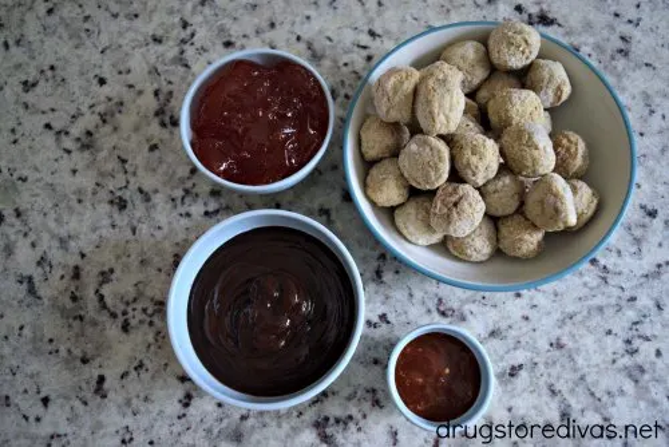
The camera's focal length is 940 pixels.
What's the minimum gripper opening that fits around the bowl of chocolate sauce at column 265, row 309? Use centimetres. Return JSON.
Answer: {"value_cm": 11.2}
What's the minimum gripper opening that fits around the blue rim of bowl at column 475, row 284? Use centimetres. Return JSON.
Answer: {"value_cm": 16.2}
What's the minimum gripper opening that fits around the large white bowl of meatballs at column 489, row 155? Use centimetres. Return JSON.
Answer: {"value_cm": 16.7}
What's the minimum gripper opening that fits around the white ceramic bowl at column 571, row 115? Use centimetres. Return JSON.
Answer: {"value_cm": 16.6}
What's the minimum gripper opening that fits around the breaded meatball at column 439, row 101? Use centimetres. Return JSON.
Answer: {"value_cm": 2.6}
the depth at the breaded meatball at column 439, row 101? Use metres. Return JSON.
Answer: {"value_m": 0.516}
